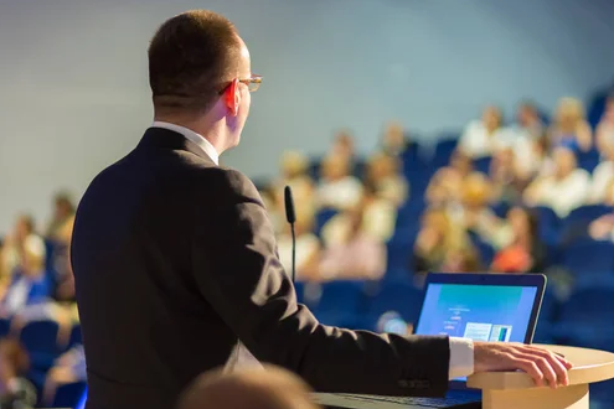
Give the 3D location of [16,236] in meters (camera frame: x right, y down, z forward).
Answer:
(-2.48, 0.27, 8.93)

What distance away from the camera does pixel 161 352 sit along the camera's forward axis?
1559 millimetres

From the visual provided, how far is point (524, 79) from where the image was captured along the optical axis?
12.9 meters

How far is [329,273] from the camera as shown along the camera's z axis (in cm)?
805

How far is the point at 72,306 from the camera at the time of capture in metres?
7.92

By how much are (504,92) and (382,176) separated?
12.9 feet

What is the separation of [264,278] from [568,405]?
1.88 ft

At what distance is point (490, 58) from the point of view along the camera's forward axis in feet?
41.7

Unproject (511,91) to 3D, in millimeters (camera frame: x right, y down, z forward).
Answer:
(2532, -1404, 12802)

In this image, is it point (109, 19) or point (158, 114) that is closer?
point (158, 114)

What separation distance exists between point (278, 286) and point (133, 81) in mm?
9178

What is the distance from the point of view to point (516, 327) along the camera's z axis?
6.05 feet

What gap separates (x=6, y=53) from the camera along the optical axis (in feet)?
32.7

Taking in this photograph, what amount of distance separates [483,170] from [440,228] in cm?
255

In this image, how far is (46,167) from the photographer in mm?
10075

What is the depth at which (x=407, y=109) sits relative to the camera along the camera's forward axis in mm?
12139

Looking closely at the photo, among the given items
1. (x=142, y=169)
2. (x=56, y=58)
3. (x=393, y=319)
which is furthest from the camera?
(x=56, y=58)

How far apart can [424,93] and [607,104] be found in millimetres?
2327

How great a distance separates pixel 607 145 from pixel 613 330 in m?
2.93

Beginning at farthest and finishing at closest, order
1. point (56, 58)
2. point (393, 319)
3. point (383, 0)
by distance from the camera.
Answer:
1. point (383, 0)
2. point (56, 58)
3. point (393, 319)

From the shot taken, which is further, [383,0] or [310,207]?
[383,0]

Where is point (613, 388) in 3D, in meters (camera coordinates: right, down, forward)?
(1.54, 0.93, 5.19)
